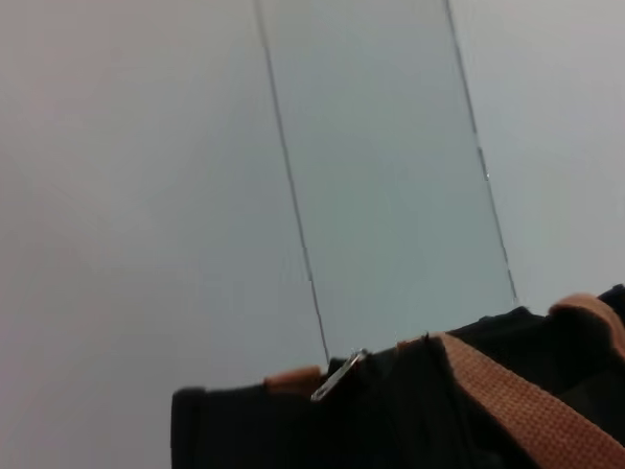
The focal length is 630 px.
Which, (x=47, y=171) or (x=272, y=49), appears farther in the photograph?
(x=272, y=49)

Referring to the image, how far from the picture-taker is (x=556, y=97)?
32.14 inches

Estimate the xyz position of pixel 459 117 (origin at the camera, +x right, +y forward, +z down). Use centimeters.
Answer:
(19.6, 85.8, -15.7)

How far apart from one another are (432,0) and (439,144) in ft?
0.65

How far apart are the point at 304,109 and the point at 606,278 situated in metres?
0.43

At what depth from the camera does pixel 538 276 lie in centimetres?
84.4

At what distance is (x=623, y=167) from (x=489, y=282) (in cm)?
21.2

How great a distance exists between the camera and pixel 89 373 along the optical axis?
0.47m

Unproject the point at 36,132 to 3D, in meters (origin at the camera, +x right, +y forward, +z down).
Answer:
(-0.206, 0.475, -0.076)

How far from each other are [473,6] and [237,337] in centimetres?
58.0

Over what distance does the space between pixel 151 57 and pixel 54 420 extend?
310 millimetres

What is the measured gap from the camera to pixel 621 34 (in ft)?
2.52

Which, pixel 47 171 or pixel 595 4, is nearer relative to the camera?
pixel 47 171

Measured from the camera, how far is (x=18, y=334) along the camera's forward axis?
44.0cm

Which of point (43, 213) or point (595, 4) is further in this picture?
point (595, 4)

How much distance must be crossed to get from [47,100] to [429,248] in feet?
1.56

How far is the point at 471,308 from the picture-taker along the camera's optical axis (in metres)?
0.82

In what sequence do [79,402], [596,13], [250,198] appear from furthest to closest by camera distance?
[596,13] → [250,198] → [79,402]

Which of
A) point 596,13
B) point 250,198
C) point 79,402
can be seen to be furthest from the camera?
point 596,13

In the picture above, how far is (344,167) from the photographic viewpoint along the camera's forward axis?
721 millimetres

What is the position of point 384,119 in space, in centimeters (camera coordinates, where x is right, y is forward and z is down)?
(8.6, 77.2, -13.9)

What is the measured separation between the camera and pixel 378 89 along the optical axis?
2.539 ft

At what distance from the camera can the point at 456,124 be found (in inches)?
33.60
